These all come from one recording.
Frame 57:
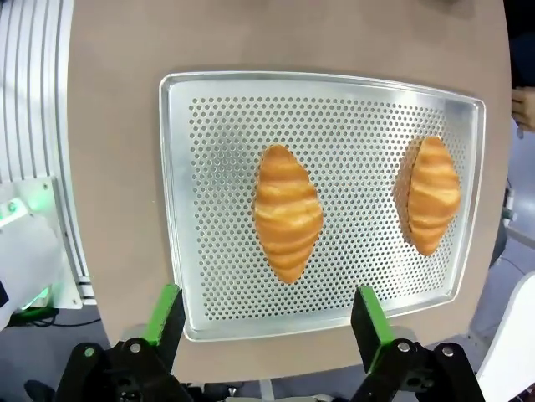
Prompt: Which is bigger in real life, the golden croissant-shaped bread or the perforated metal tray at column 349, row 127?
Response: perforated metal tray

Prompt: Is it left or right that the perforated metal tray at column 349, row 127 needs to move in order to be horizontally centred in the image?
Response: left

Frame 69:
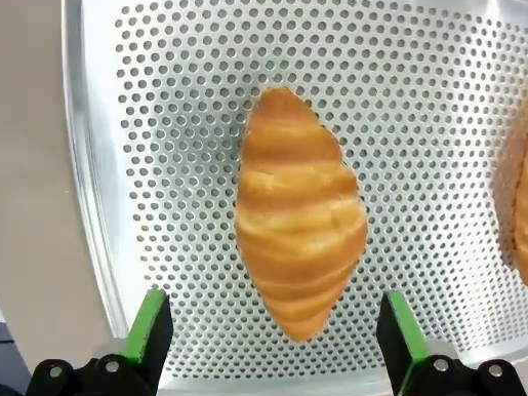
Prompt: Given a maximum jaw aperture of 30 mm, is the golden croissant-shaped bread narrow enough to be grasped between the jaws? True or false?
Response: false

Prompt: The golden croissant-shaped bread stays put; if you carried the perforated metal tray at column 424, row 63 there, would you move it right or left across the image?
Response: left

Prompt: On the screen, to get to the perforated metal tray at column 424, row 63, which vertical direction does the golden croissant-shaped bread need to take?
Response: up

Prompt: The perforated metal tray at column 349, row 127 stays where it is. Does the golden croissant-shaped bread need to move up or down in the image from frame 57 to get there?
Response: up

